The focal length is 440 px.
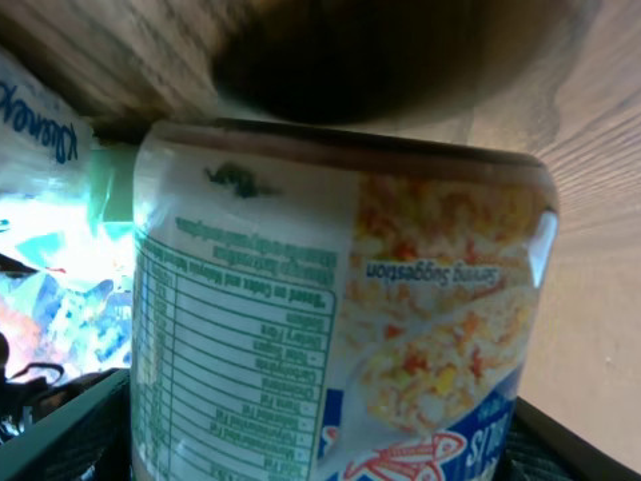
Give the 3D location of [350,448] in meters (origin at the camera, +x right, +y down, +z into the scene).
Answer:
(0.004, 0.029, 0.060)

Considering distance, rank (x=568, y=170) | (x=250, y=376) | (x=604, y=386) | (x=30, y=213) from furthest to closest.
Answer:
(x=604, y=386), (x=568, y=170), (x=30, y=213), (x=250, y=376)

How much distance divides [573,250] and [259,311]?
0.371m

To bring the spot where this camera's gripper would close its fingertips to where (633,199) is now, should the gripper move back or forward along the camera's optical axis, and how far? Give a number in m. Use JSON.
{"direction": "forward", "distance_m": 0.075}

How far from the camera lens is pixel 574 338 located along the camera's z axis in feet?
1.862

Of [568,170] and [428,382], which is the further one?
[568,170]

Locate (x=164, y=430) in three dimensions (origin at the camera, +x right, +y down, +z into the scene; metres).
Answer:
(-0.024, 0.030, 0.066)

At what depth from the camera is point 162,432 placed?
6.7 centimetres

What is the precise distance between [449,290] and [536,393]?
28.29 inches

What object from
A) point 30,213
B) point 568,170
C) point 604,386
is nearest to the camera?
point 30,213

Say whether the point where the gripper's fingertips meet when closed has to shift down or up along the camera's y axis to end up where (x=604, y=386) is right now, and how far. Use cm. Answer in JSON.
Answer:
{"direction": "down", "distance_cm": 13.4}

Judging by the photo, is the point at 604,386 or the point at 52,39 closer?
the point at 52,39

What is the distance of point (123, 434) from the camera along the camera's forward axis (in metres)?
0.085

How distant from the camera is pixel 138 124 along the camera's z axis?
0.331ft

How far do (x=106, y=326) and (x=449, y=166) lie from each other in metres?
1.269

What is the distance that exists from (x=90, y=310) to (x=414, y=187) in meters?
1.283

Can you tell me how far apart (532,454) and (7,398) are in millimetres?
581

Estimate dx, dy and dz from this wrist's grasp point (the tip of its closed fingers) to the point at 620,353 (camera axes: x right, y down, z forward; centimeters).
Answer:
(33.0, 8.9, 38.4)

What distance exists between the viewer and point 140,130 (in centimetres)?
10.4

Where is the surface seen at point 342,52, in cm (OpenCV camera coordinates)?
(0.3, -3.0, 7.0)

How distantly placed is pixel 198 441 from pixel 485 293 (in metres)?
0.046

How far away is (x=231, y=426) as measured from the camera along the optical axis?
0.199 ft

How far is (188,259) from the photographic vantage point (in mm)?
60

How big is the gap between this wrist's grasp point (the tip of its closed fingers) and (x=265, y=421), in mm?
37

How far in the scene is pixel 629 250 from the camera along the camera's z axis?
351 mm

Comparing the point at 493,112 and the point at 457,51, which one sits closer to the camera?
the point at 457,51

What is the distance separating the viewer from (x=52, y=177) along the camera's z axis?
0.258ft
